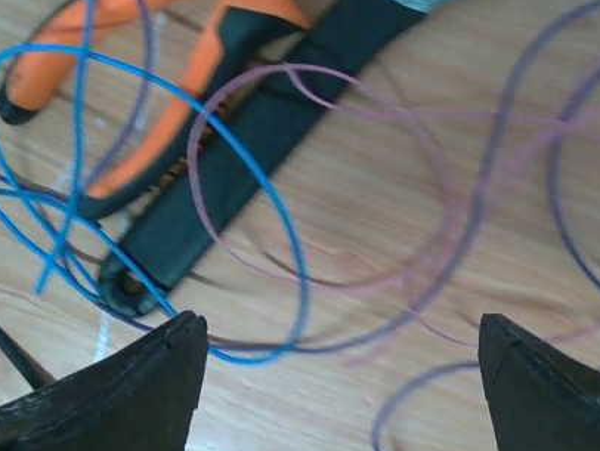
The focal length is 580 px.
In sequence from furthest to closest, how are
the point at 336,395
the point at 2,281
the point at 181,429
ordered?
the point at 2,281
the point at 336,395
the point at 181,429

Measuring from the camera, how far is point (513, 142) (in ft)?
0.544

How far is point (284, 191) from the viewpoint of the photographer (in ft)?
0.598

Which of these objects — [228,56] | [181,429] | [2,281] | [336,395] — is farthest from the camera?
[2,281]

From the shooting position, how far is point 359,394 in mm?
186

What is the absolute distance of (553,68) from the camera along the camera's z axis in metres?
0.161

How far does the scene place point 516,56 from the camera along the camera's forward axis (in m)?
0.162

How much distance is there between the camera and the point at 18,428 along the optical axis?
7.6 centimetres

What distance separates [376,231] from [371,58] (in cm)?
5.1

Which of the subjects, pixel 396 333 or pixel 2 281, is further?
pixel 2 281

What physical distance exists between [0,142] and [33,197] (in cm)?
2.2

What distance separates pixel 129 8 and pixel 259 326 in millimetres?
103

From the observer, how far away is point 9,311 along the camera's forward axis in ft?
0.688

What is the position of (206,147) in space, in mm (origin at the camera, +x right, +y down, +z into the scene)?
(-28, -23, 176)

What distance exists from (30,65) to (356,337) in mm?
128

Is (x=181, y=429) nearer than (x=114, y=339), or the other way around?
(x=181, y=429)

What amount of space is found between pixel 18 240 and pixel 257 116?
0.282 feet

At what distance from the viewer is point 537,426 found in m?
0.101

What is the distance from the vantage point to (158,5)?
17.1 cm

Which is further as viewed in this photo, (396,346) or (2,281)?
(2,281)

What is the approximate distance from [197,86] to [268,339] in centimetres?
8.3

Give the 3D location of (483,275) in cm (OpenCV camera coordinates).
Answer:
(5.7, 1.5, 17.3)

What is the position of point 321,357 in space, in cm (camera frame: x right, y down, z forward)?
(0.7, 4.3, 18.7)
